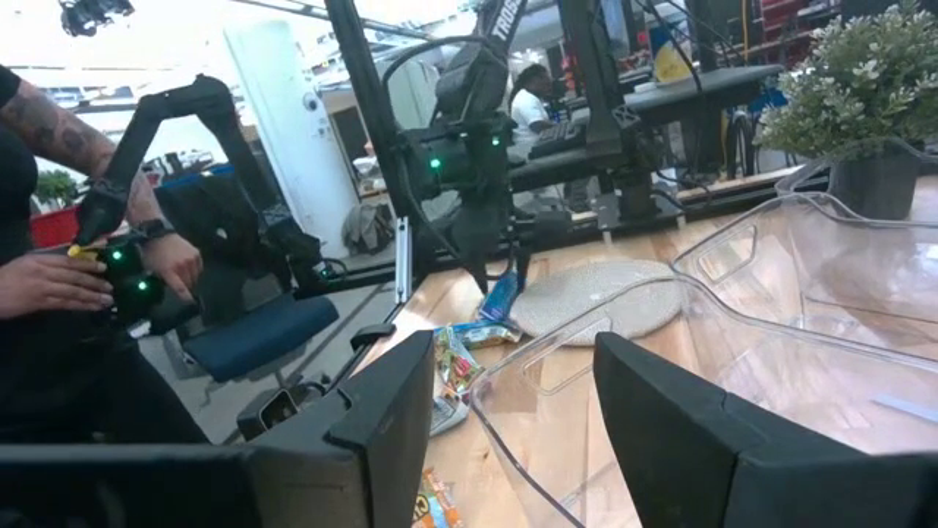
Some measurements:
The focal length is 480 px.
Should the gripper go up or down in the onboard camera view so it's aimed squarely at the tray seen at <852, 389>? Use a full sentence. In the camera picture, the jaws need to travel toward the tray seen at <852, 389> by going down.
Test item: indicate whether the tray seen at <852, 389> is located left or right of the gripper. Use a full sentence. With respect to the fingers, the tray seen at <852, 389> is located on the right.
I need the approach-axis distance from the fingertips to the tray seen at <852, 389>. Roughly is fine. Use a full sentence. Only counting the approach direction, the tray seen at <852, 389> is forward of the fingertip plane by 16 cm.
